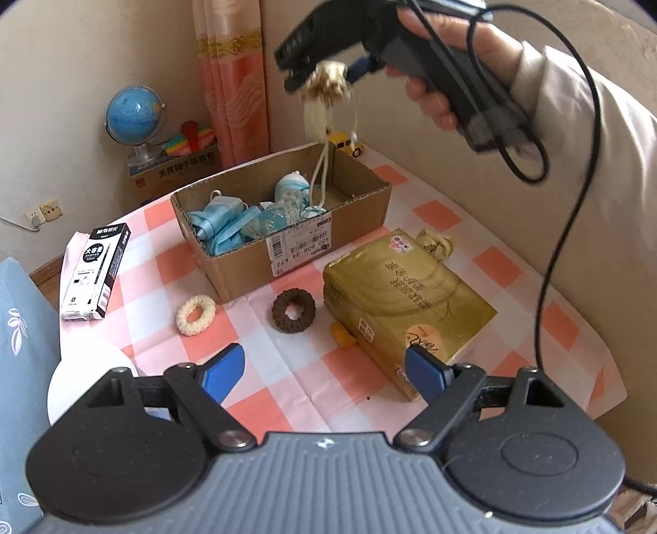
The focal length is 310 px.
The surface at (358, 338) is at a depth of 0.271 meters.
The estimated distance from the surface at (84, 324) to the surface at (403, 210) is 0.443 meters.
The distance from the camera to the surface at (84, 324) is 0.280 meters.
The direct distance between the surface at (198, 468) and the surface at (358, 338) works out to 0.231 meters.
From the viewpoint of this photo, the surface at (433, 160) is 0.434 meters away.
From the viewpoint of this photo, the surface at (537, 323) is 0.284 meters away.
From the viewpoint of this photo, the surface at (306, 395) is 0.247 meters away.
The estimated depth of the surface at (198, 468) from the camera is 0.047 meters.
